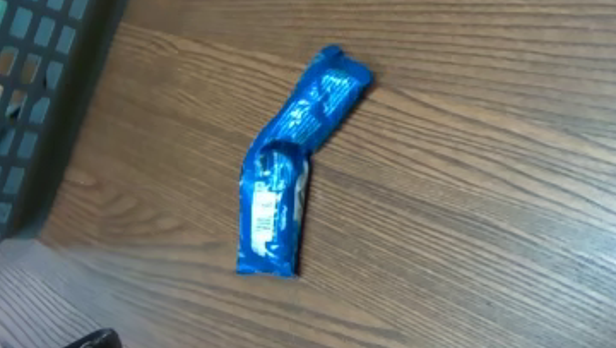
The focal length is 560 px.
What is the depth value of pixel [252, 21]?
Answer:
51.4 centimeters.
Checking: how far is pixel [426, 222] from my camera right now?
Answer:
38.2 centimeters.
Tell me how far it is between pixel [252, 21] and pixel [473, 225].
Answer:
28.0 centimeters.
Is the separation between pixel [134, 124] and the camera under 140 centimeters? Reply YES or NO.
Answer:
YES.
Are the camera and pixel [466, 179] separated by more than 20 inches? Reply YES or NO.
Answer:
NO.
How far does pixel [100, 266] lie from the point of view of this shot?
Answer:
57.6 centimeters.
